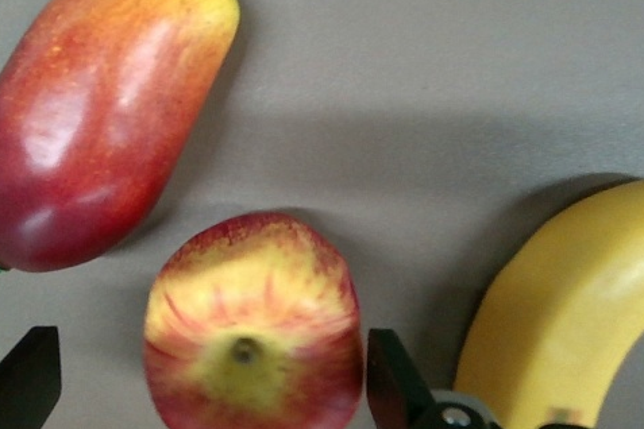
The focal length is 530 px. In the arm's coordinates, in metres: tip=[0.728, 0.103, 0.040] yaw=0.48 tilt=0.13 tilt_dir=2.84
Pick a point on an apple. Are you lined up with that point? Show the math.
Apple: pixel (255, 356)
Going straight down, the gripper lands at: (213, 357)
Error right in the picture ≈ 0.015 m
Error up in the picture ≈ 0.008 m
Picture right, in the arm's axes = (cos(yaw), sin(yaw)) = (cos(0.48), sin(0.48)) = (0.887, 0.462)
Picture up, in the arm's axes = (-sin(yaw), cos(yaw)) = (-0.462, 0.887)
Move = error right × picture right + error up × picture up = 0.015 × (0.887, 0.462) + 0.008 × (-0.462, 0.887) = (0.010, 0.014) m
New position = tip + move = (0.728, 0.103) + (0.010, 0.014) = (0.738, 0.117) m
Length of the move = √(0.010² + 0.014²) = 0.017 m
Lined up (within 0.02 m)? 0.017 < 0.02, so yes
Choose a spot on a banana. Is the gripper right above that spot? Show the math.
Banana: pixel (560, 316)
Going straight down, the gripper lands at: (213, 357)
Error right in the picture ≈ 0.108 m
Error up in the picture ≈ 0.011 m
Picture right, in the arm's axes = (cos(yaw), sin(yaw)) = (cos(0.48), sin(0.48)) = (0.887, 0.462)
Picture up, in the arm's axes = (-sin(yaw), cos(yaw)) = (-0.462, 0.887)
Move = error right × picture right + error up × picture up = 0.108 × (0.887, 0.462) + 0.011 × (-0.462, 0.887) = (0.091, 0.060) m
New position = tip + move = (0.728, 0.103) + (0.091, 0.060) = (0.819, 0.163) m
Length of the move = √(0.091² + 0.060²) = 0.109 m
Lined up (within 0.02 m)? 0.109 ≥ 0.02, so no
